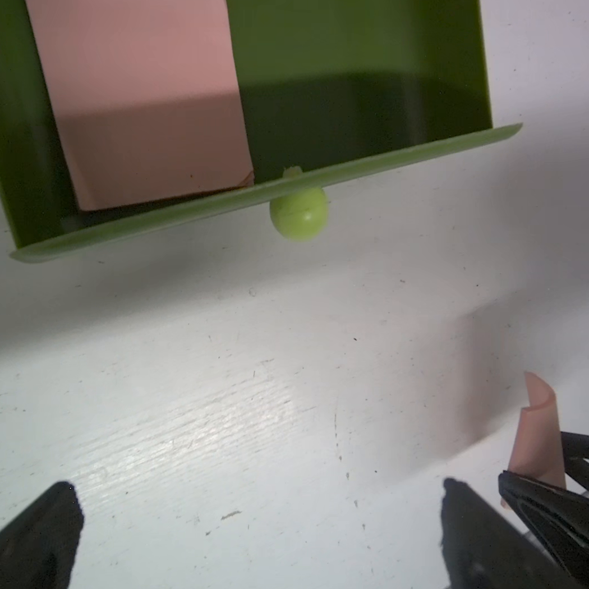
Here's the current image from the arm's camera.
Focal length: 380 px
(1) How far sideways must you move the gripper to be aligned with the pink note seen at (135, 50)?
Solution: Left by 0.056m
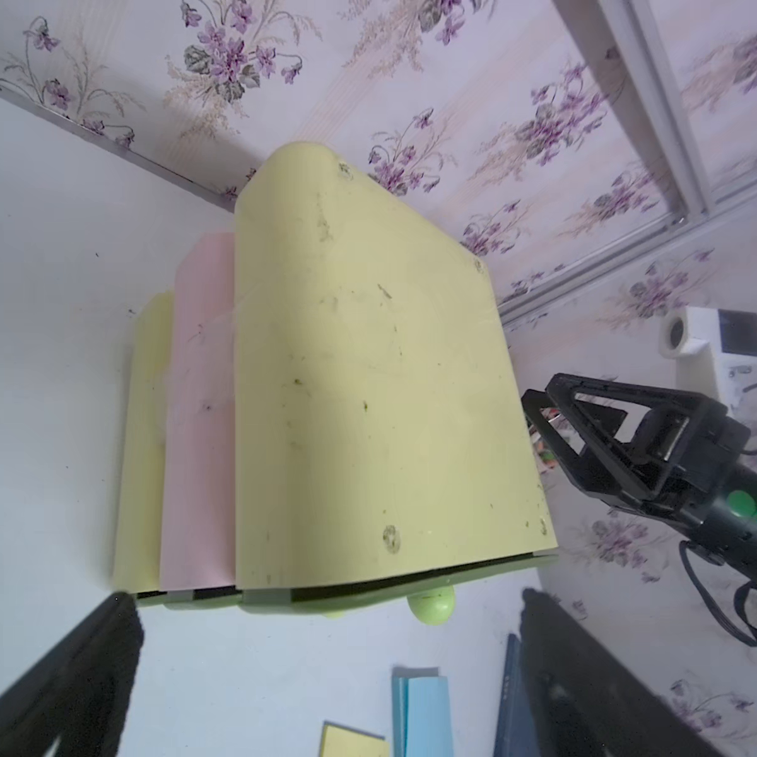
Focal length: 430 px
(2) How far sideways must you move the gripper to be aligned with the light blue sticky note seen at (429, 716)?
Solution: Right by 0.089m
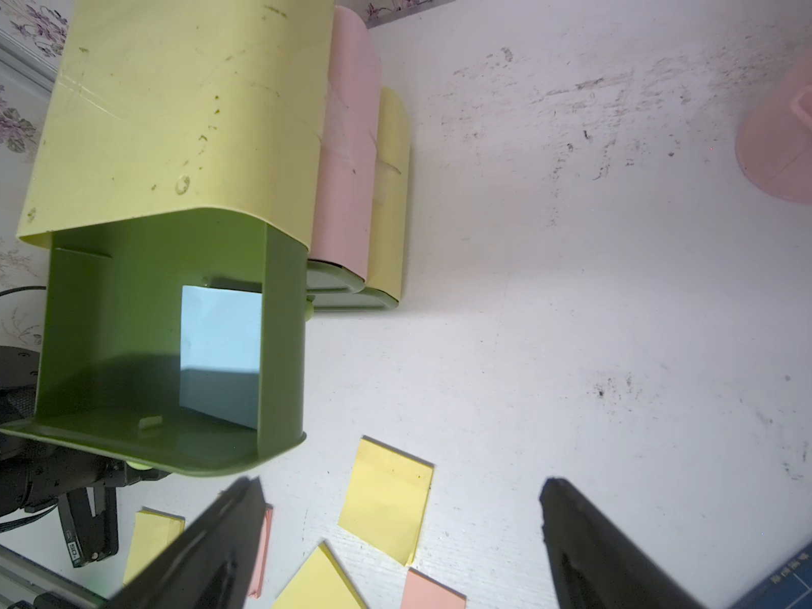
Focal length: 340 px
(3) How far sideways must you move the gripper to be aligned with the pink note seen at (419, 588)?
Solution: Right by 0.021m
